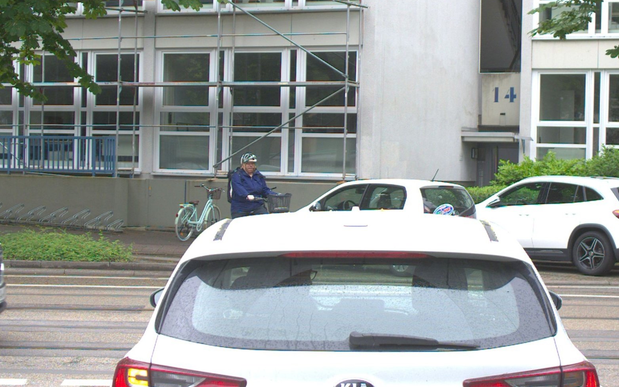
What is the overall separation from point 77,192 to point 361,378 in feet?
90.0

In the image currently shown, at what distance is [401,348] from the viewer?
13.4ft

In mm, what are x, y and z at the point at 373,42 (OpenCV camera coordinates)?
(1398, -3280, 29691)

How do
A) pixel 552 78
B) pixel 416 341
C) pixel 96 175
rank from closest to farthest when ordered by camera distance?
pixel 416 341 → pixel 96 175 → pixel 552 78

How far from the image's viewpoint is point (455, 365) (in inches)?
161

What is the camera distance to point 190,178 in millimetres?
30452

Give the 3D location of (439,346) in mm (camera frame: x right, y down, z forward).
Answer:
(408, 477, 4259)

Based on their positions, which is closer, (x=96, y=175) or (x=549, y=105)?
(x=96, y=175)

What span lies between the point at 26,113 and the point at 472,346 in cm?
3037

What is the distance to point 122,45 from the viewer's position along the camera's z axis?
32.3 metres

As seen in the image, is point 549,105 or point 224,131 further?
point 549,105

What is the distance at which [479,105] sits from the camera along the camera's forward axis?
36.0 meters

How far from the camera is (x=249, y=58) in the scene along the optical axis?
35422mm

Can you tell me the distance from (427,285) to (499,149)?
32.7 meters

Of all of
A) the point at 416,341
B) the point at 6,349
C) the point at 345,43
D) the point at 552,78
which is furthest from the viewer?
the point at 552,78

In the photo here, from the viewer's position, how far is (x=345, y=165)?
30.3 metres

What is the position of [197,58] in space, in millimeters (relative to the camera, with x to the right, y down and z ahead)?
(-2734, -3295, 33251)

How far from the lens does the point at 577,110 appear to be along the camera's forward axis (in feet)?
125

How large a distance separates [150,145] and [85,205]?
92.6 inches

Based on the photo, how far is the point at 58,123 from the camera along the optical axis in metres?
37.2

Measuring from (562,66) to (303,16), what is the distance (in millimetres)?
8185

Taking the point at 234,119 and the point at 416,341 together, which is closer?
the point at 416,341

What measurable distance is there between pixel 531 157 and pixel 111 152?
1130cm
